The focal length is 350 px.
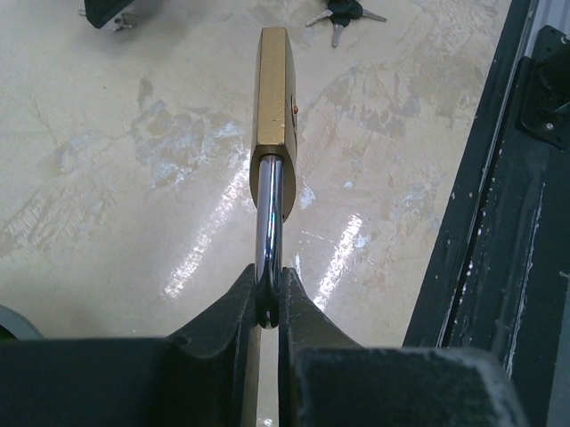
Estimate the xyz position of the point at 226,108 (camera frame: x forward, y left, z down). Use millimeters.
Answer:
(350, 65, -109)

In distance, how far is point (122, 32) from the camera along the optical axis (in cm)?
35.0

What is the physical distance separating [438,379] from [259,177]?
9.1 cm

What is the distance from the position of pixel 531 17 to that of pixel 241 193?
0.527 metres

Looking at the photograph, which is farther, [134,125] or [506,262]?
[506,262]

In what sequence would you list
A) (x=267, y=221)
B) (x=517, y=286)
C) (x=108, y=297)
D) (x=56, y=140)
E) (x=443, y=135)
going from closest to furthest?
(x=267, y=221), (x=108, y=297), (x=56, y=140), (x=517, y=286), (x=443, y=135)

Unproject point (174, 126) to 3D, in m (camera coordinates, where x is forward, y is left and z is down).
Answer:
(0.331, 0.112, -0.086)

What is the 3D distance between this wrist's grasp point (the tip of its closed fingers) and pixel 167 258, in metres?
0.175

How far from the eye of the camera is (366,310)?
1.047 ft

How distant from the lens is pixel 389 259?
340mm

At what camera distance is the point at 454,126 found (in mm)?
413

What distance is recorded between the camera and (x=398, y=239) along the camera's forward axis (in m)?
0.349

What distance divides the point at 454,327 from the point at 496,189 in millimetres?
169

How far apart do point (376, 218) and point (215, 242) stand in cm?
16.1

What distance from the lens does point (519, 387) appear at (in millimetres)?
321

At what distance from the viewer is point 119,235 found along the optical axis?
0.291 m

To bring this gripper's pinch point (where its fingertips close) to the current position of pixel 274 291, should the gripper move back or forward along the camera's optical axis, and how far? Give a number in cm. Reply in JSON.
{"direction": "back", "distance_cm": 3.6}

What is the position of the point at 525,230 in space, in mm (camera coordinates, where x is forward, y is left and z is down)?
(381, -260, 16)

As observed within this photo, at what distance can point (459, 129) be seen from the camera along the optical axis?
413 mm

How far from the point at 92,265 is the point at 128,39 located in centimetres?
23.1

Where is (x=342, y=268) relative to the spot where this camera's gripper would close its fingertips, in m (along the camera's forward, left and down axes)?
(0.178, -0.057, 0.024)

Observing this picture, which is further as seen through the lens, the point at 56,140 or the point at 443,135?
the point at 443,135

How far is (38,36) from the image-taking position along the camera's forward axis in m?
0.329

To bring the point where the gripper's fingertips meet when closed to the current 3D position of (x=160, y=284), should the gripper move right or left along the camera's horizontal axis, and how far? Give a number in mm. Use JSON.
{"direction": "left", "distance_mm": 99}

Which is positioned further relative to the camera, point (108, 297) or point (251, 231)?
point (251, 231)

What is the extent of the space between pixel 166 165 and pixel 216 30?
0.171 meters

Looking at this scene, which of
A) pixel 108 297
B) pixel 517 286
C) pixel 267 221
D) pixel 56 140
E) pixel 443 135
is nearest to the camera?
pixel 267 221
